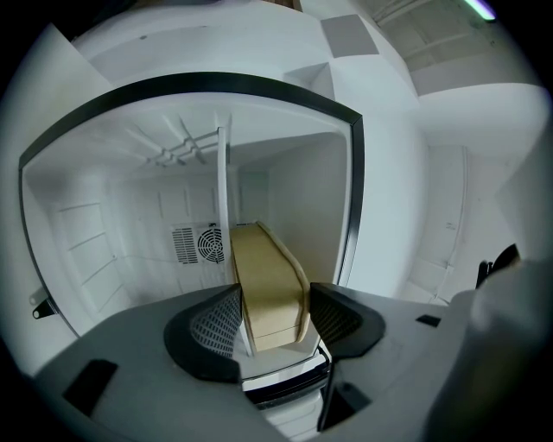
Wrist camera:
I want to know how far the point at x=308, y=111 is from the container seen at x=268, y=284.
The estimated distance from the container seen at x=268, y=284 to the point at x=308, y=111 is 13.7 cm.

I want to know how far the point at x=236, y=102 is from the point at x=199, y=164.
The estimated distance from the point at x=199, y=164 to the point at x=236, y=102 is 17.9 cm.

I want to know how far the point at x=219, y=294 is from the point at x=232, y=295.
The estimated distance from the point at x=232, y=295 to the point at x=219, y=294 is 1.0 cm.

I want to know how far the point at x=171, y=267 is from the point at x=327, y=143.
The estimated distance from the point at x=327, y=143 to the point at x=171, y=267 is 36.8 cm.

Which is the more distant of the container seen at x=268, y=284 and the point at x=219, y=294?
Of the container seen at x=268, y=284 and the point at x=219, y=294, the one farther from the camera is the container seen at x=268, y=284.

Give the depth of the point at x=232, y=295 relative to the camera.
In camera coordinates, the point at x=232, y=295 has a depth of 7.2 cm.

